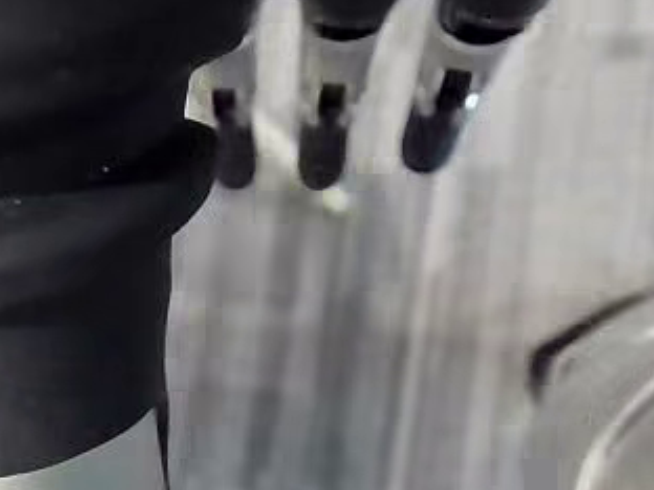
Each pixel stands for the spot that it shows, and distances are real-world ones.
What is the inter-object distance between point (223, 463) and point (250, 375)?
9.7 cm

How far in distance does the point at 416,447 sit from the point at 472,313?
0.457ft

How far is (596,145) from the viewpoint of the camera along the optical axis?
61.6 cm

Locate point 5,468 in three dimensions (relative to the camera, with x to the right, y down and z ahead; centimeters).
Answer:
(-3.3, 2.3, 6.4)

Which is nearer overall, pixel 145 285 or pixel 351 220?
pixel 145 285

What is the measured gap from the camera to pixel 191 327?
713mm

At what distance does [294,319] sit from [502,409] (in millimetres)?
226

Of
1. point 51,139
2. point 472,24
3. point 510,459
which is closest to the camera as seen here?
point 51,139

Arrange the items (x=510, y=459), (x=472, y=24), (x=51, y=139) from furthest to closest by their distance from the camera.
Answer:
(x=510, y=459)
(x=472, y=24)
(x=51, y=139)

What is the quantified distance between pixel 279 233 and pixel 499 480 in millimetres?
334

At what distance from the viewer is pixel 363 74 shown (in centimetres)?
14.2

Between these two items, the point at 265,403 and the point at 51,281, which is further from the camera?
the point at 265,403

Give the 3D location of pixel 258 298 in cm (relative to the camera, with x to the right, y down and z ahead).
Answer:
(-7.6, 5.9, 69.3)

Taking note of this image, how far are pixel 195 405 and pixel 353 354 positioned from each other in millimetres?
188

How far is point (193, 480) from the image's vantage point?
67.0 cm

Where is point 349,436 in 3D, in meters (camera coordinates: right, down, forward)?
(0.021, 0.191, 0.625)

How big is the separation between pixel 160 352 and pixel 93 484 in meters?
0.016

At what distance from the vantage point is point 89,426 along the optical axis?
65 mm

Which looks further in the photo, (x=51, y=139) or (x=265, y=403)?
(x=265, y=403)

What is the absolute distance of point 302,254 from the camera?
2.257 feet

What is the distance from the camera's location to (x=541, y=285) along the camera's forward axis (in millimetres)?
601

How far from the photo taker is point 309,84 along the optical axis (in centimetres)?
14.2

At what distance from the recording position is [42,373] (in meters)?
0.059
